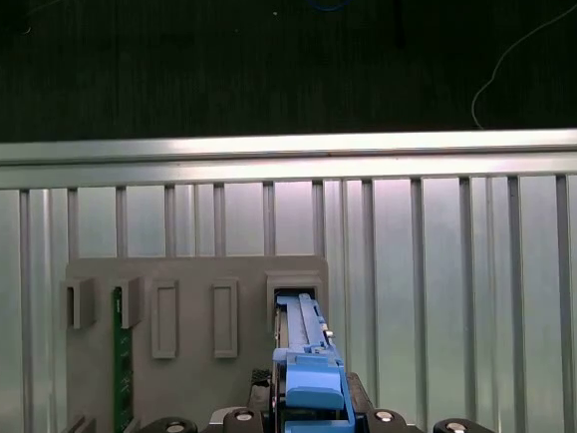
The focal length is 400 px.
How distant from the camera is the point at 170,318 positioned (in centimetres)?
29.7

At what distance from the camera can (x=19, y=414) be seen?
0.310 m

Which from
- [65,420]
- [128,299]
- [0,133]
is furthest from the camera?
[0,133]

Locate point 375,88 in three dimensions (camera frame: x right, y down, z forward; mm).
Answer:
(252, -374, 1153)

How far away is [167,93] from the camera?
1138mm

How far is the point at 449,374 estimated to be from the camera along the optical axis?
31.9 centimetres

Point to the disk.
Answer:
(304, 347)

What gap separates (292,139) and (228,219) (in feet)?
0.270

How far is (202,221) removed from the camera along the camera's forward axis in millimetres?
314

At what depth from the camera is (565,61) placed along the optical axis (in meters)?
1.175

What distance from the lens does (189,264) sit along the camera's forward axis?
30.5cm

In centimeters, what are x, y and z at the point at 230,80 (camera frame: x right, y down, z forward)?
(-16.9, -39.6, 114.2)

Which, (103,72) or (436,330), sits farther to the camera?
(103,72)

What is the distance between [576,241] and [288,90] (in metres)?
0.939

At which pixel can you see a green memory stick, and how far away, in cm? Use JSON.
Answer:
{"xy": [118, 362], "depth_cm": 28.4}

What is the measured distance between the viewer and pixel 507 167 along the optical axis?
1.055 feet

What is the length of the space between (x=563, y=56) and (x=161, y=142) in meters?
1.326

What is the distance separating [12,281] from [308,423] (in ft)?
1.000
